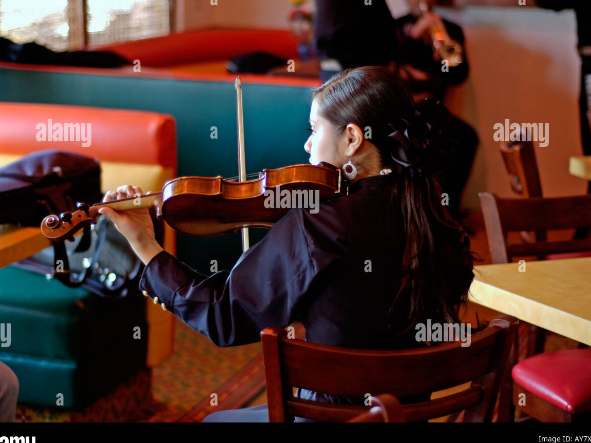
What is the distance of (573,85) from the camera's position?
4.23m

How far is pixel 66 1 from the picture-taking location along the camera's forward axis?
4302mm

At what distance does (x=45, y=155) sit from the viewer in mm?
1974

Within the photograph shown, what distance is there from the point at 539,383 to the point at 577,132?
3.14 m

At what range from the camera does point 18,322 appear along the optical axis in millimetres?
2005

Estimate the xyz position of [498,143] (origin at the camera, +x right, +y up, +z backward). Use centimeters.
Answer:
(122, 47, -452)

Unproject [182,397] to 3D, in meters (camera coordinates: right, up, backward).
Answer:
(-0.36, -0.55, -2.36)

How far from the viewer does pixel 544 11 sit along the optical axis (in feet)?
13.8

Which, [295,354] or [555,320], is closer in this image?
[295,354]

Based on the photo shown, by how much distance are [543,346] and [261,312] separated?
1.26m

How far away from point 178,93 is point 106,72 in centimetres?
37

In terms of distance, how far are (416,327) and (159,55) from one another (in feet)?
12.0

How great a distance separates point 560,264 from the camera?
61.4 inches

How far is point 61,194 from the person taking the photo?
74.9 inches

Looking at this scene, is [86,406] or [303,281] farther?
[86,406]

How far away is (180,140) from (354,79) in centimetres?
199

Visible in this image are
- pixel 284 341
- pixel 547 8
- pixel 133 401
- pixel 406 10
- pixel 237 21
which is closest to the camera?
pixel 284 341

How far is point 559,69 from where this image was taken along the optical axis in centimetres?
424

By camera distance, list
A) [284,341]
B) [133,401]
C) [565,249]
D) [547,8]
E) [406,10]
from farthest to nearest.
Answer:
[406,10] > [547,8] > [133,401] > [565,249] > [284,341]

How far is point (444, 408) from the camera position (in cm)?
101

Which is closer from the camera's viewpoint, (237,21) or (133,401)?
(133,401)

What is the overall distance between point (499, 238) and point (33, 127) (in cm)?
157

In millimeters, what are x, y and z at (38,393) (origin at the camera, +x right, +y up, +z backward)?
(-693, -465, -2015)
